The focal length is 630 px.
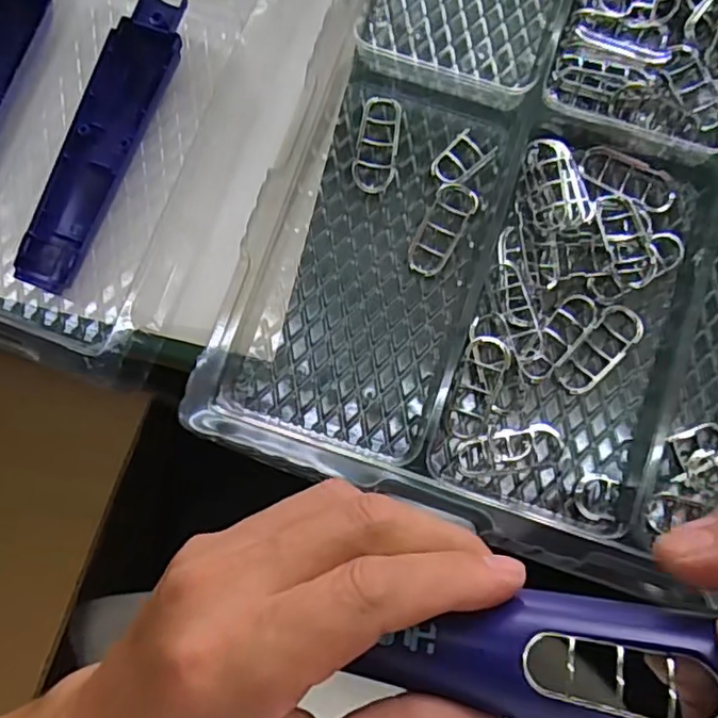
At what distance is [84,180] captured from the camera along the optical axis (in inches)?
13.28

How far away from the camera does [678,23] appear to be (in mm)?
348

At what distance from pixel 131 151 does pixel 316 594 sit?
263 mm

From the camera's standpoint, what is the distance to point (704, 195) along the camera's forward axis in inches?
12.91

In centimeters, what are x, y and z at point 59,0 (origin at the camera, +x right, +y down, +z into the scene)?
(-16.6, -19.9, 35.0)

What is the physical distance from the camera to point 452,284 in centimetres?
33.2

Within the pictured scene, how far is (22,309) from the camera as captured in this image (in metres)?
0.333

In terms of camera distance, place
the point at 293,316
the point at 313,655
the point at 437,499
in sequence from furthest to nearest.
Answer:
the point at 293,316, the point at 437,499, the point at 313,655

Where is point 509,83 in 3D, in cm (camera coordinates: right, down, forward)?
(8.4, -15.3, 35.0)

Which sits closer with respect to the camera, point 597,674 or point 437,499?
point 597,674

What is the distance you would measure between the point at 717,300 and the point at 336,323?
0.201 meters

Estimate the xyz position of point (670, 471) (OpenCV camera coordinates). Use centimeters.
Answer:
(15.6, 5.6, 31.6)

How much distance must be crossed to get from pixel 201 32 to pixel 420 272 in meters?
0.183

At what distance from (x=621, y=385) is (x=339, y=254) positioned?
16.2 centimetres

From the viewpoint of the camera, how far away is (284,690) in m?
0.159

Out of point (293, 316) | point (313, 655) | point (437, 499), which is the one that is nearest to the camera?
point (313, 655)

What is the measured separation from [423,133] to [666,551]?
251 millimetres

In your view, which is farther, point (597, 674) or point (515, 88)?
point (515, 88)

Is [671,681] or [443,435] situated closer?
[671,681]

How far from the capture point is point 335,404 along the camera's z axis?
0.324 metres

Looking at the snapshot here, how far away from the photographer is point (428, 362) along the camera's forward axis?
0.327m

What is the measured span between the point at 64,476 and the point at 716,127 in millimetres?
527

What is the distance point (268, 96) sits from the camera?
35.4 cm
